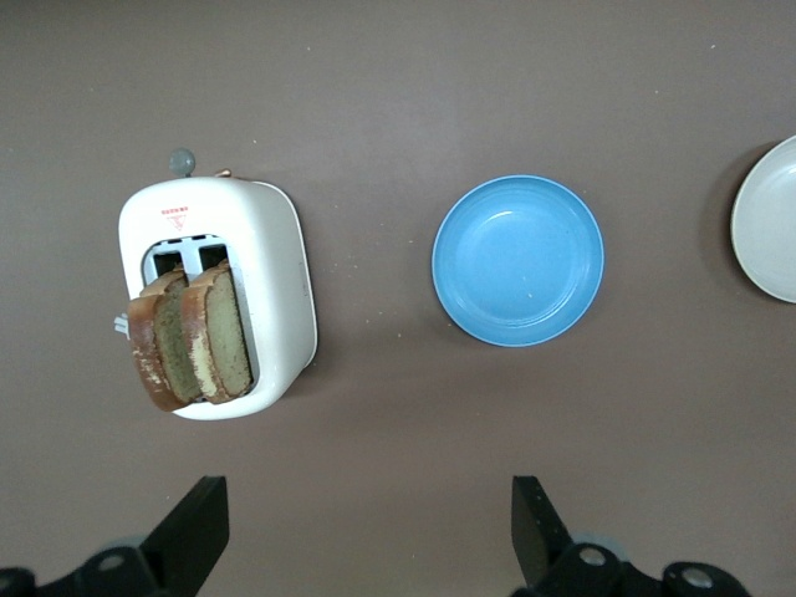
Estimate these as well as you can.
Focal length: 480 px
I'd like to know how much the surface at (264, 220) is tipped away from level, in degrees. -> 86°.
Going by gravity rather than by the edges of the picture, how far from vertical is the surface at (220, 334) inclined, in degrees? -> 3°.
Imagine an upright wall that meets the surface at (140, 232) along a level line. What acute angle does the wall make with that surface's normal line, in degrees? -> 2°.
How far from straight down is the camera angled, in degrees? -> 9°.
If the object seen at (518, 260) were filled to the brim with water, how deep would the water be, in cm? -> 1.5cm.
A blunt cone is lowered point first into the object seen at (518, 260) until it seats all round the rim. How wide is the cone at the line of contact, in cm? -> 18.6cm.
